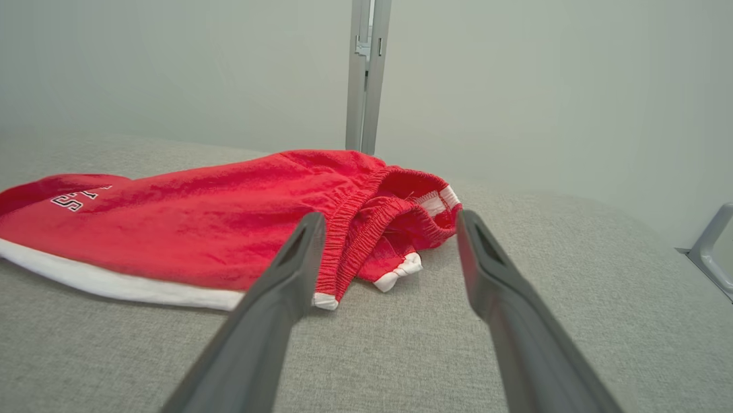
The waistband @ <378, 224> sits 25 centimeters from the camera.
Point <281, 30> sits 65 centimeters from the camera.
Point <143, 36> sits 66 centimeters from the camera.
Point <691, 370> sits 23 centimeters from the camera.
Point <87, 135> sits 45 centimeters from the camera.
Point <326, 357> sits 21 centimeters from the camera.
